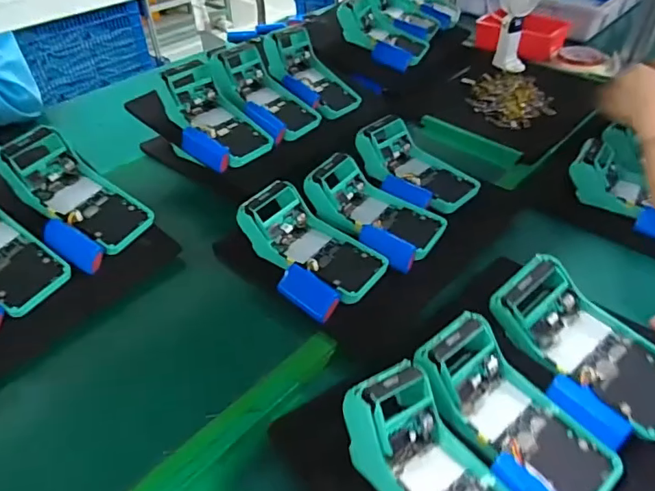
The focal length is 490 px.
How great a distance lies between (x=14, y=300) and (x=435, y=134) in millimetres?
636

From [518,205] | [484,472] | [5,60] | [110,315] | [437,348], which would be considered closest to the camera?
[484,472]

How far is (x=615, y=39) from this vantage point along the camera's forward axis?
3.909 ft

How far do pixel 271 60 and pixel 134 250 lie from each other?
409 millimetres

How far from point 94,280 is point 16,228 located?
106 millimetres

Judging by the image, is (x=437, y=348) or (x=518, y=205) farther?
(x=518, y=205)

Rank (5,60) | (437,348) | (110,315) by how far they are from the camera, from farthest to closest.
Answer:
1. (5,60)
2. (110,315)
3. (437,348)

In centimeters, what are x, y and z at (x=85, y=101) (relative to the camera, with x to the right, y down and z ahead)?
(-48.8, -29.1, 98.4)

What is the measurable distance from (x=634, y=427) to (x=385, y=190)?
0.375m

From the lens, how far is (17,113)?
2.770 feet

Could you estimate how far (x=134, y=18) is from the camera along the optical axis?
2.309 metres

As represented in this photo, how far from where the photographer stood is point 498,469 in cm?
37.8

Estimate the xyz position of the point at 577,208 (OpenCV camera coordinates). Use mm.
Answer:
(342, -51, 669)

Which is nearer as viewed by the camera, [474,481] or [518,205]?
[474,481]

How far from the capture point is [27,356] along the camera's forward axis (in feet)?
1.622

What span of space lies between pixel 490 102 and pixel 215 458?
726 mm

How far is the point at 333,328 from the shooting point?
519 mm

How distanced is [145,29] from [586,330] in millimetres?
2487

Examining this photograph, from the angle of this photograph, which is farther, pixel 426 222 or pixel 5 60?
pixel 5 60

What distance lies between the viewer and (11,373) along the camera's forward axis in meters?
0.482

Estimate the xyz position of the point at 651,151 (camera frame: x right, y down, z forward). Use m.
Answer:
(0.384, -0.111, 0.577)

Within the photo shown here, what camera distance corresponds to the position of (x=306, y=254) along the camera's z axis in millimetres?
562

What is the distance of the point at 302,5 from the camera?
7.166ft
